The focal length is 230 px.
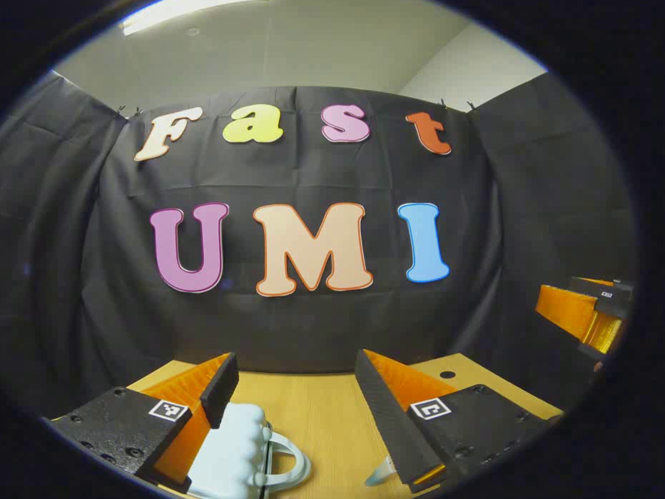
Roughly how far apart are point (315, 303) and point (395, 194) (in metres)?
0.466

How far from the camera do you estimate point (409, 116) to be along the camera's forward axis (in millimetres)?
757

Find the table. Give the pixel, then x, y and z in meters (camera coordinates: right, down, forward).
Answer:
(320,415), at (-0.010, 0.491, 0.448)

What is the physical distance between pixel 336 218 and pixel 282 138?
0.361 metres

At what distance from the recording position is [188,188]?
60.8 centimetres

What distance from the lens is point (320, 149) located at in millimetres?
686

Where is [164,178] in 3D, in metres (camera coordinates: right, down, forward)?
(-0.563, -0.288, 0.593)

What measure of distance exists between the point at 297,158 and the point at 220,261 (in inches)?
17.16

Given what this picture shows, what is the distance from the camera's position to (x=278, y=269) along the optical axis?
2.095ft

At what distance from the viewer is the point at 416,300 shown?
71.3 cm

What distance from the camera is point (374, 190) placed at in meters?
0.704

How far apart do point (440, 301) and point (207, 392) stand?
0.801 meters

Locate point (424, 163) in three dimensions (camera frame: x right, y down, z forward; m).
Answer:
(0.353, -0.358, 0.745)

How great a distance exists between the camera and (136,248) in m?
0.563

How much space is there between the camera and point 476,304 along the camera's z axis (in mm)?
747
